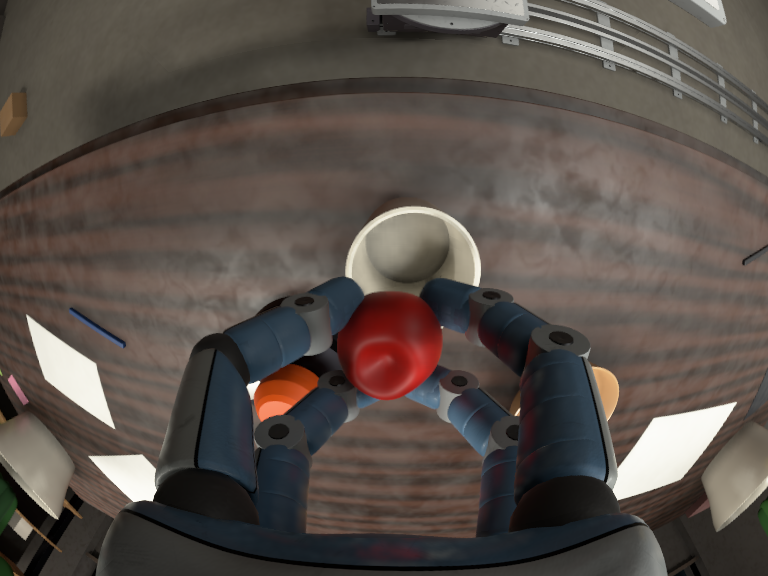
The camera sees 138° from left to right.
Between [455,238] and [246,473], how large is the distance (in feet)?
0.78

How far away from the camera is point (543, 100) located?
281mm

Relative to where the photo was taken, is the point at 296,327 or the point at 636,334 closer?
the point at 296,327

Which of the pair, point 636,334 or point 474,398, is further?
point 636,334

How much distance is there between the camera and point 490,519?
6.5cm

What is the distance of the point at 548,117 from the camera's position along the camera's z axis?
0.25m

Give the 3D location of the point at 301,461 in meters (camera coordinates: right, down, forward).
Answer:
(-0.026, 0.054, 0.087)

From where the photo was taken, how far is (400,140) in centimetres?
26.3

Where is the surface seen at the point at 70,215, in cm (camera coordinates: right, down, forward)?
(-44.5, -10.3, 28.7)

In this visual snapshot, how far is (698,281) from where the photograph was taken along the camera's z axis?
0.976 ft

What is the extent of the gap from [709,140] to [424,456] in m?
1.78

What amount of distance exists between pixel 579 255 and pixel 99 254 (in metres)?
0.59

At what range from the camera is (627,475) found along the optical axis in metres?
0.45

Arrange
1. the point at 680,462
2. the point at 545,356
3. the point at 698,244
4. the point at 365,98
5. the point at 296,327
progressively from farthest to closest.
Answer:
the point at 680,462, the point at 698,244, the point at 365,98, the point at 296,327, the point at 545,356

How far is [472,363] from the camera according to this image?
0.34m

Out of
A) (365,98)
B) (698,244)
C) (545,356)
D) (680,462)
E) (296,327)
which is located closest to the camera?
(545,356)

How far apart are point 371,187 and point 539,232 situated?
0.558 feet

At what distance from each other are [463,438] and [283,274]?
31.3 cm

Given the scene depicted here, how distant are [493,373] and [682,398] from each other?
0.43m

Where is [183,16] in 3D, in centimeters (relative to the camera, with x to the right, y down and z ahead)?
(-77.5, -104.9, 73.3)

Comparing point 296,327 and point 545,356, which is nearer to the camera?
point 545,356

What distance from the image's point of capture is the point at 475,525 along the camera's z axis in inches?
19.42

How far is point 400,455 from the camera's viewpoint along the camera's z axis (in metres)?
0.41
